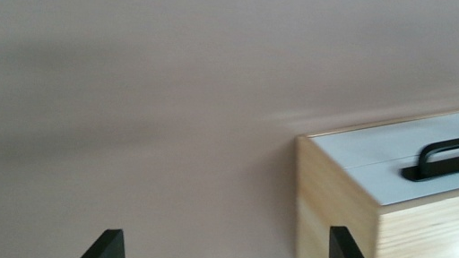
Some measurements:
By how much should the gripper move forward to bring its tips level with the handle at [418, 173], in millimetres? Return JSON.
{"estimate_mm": 226}
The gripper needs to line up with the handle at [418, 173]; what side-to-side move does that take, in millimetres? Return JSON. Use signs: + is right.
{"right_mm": 201}
